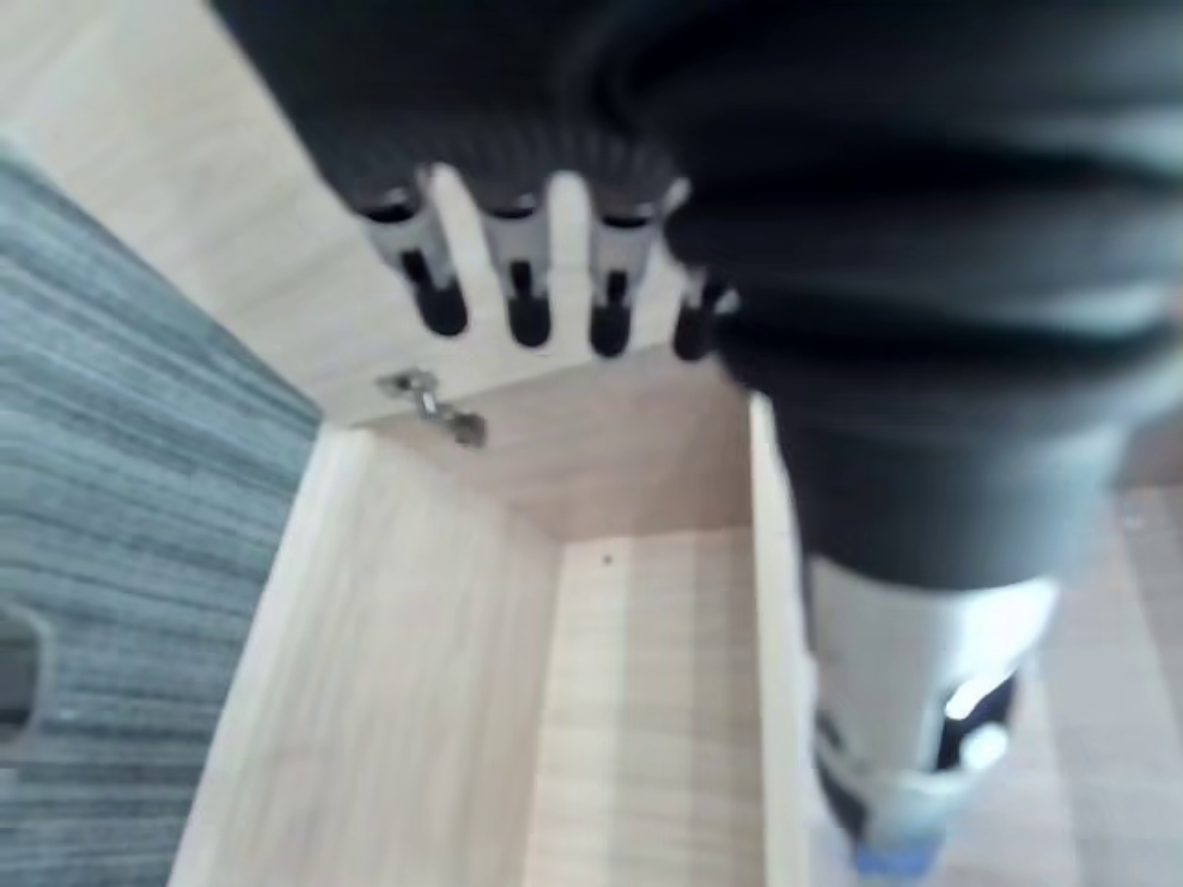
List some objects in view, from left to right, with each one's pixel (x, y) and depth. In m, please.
gray striped fabric panel: [152, 468]; 0.441 m
metal cabinet hinge: [420, 387]; 0.462 m
light wooden cabinet: [525, 616]; 0.696 m

